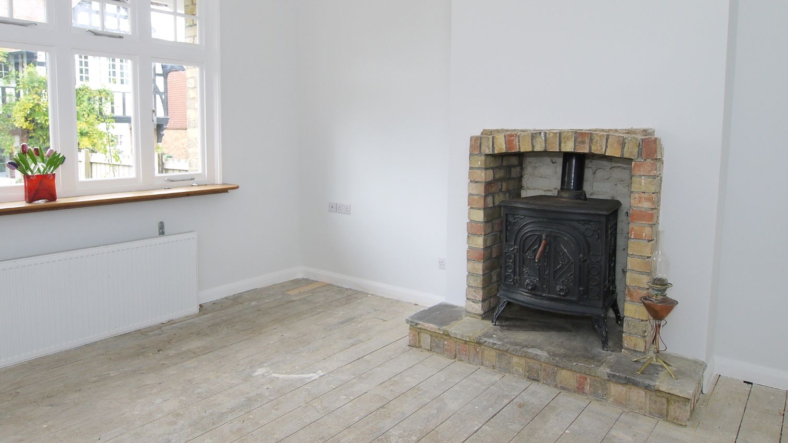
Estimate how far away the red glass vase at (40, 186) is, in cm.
334.2
